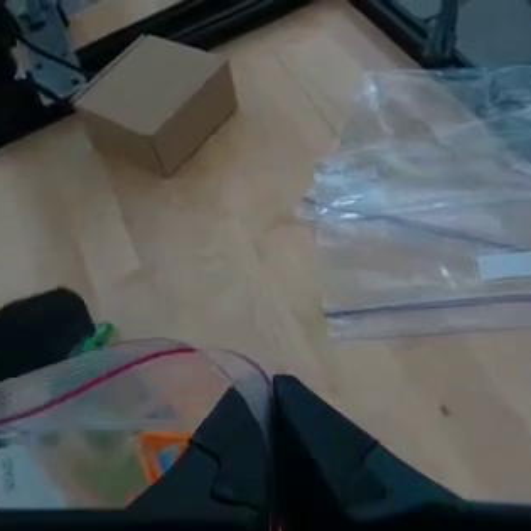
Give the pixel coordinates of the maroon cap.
No maroon cap in this image
Give the pixel coordinates of a small cardboard box.
x=157, y=101
